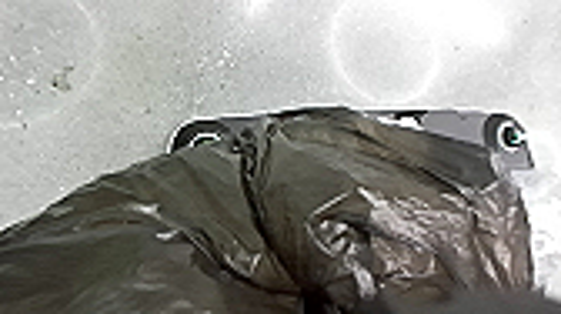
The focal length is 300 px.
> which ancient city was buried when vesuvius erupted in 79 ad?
pompeii was buried by that eruption.
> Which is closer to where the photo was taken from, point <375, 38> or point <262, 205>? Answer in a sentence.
That would be point <262, 205>.
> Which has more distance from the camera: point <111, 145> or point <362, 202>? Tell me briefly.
Farther: point <111, 145>
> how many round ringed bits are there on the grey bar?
there are two, one near each end.
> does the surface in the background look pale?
yes, it's a light greyish white.
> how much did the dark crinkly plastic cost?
i can't tell its price from a photo.
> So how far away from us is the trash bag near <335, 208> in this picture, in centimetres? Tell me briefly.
11.7 cm.
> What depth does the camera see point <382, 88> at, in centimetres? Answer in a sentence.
It's 94.4 cm away.
